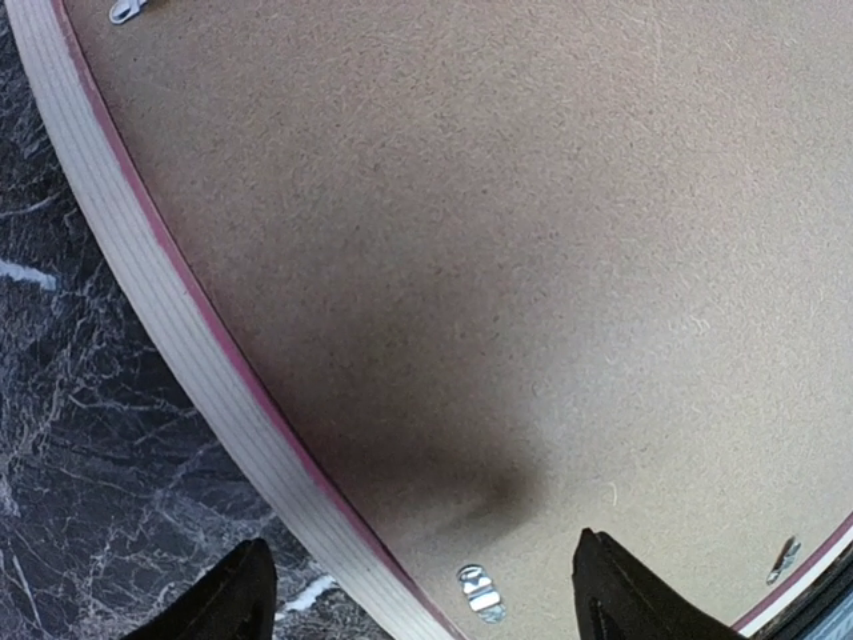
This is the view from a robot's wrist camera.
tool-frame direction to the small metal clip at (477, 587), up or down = Down.
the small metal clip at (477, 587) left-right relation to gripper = Right.
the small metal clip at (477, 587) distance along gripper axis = 0.022 metres.
